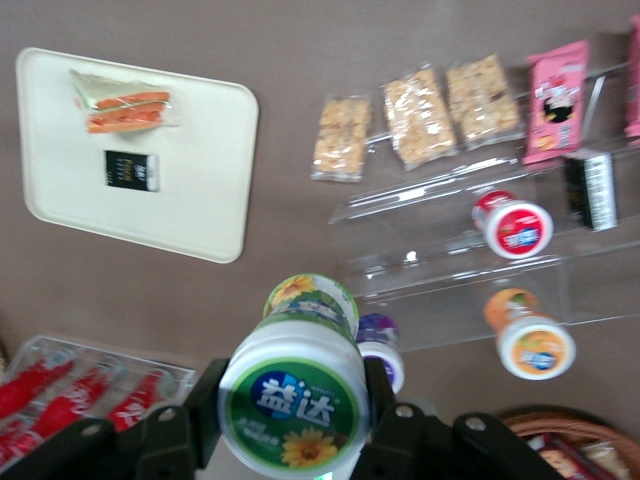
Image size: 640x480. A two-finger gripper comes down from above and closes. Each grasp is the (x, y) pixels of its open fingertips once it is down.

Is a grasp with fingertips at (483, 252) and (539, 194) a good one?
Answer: Yes

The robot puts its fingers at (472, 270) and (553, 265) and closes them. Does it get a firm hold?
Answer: No

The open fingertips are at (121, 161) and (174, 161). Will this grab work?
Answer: No

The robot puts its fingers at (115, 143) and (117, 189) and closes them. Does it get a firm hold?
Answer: Yes

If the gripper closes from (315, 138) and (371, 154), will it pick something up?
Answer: Yes

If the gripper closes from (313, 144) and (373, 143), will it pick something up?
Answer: Yes

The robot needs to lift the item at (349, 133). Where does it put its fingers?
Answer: [[313, 134], [375, 142]]

